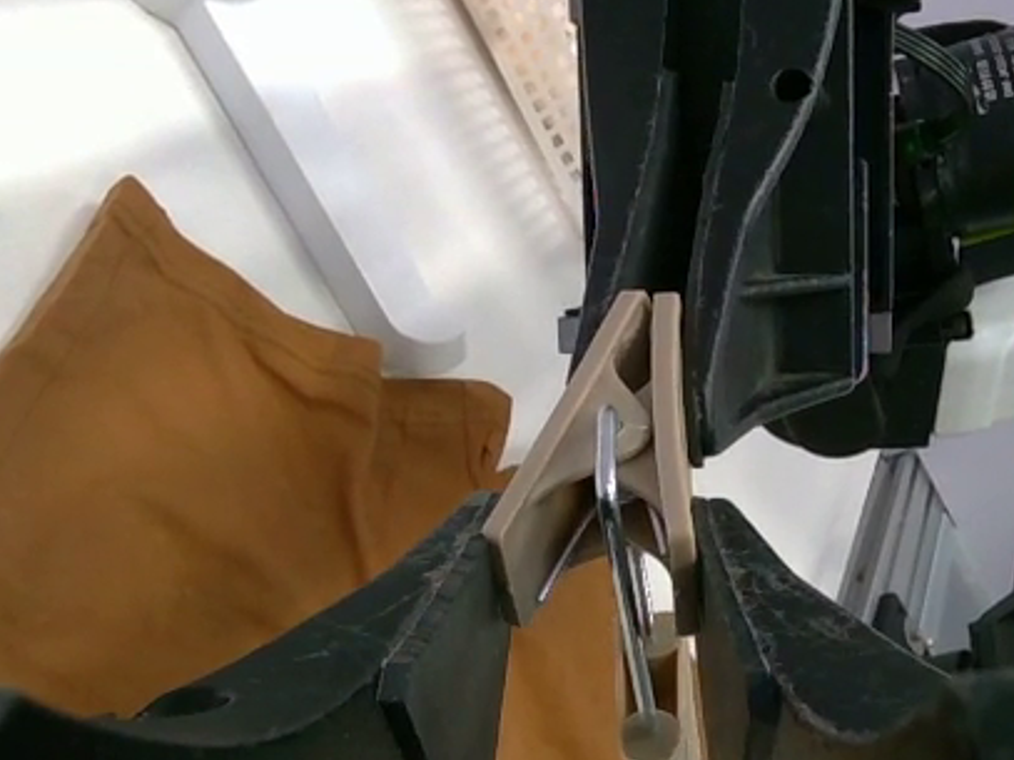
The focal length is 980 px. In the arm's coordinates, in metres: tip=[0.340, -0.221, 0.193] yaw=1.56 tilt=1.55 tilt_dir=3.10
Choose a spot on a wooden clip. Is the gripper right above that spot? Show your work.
Wooden clip: pixel (629, 370)
Going straight down, the gripper lands at: (50, 746)
Gap right in the image ≈ -0.005 m (measured parallel to the ground, though from here the point appears right of the landing spot)
Gap up in the image ≈ 0.019 m
Image right, in the arm's axes = (cos(yaw), sin(yaw)) = (cos(1.56), sin(1.56)) = (0.011, 1.000)
Image up, in the arm's axes = (-sin(yaw), cos(yaw)) = (-1.000, 0.011)
Move = gap right × image right + gap up × image up = -0.005 × (0.011, 1.000) + 0.019 × (-1.000, 0.011) = (-0.019, -0.005) m
Target = tip + move = (0.340, -0.221) + (-0.019, -0.005) = (0.321, -0.226) m
Distance to move = √((-0.019)² + (-0.005)²) = 0.01965 m
Lined up (within 0.02 m)? 0.01965 < 0.02, so yes
